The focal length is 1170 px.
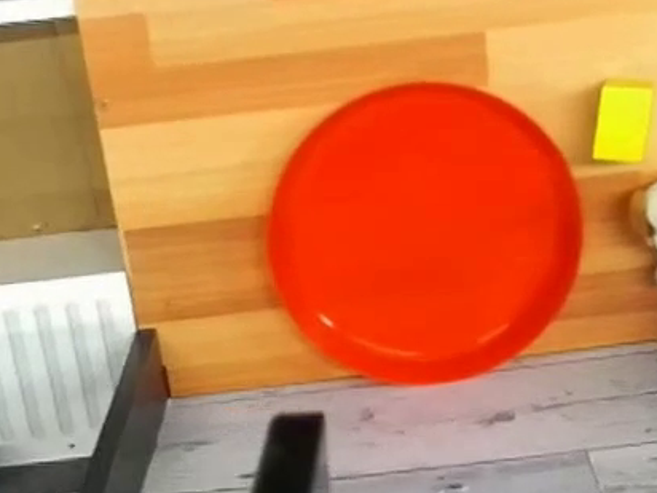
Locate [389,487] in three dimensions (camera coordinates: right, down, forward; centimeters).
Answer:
(3.3, 12.8, 61.6)

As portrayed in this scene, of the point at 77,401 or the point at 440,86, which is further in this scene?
the point at 77,401

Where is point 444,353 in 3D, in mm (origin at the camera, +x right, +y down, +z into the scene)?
(71, 65, 705)

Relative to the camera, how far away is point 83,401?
0.76 meters

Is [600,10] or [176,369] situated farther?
[176,369]

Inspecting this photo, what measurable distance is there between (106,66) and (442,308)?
23.5cm

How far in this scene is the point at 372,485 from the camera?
62.2 cm

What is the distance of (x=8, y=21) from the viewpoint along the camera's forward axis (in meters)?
0.76

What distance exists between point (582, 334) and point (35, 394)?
0.35 m

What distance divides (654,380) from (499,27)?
0.730ft

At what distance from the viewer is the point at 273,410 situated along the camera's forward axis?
71.1cm

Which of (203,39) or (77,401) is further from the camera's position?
(77,401)

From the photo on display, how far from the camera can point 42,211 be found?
0.81 meters

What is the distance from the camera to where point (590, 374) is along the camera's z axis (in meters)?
0.69

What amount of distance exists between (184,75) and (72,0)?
0.235 ft

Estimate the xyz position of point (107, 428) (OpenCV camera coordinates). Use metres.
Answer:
(-0.122, 0.102, 0.663)

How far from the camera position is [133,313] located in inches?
28.89

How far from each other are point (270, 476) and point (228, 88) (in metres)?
0.55

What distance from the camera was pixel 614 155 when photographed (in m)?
0.66

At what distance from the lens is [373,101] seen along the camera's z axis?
0.66 m

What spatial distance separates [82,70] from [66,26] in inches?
1.13
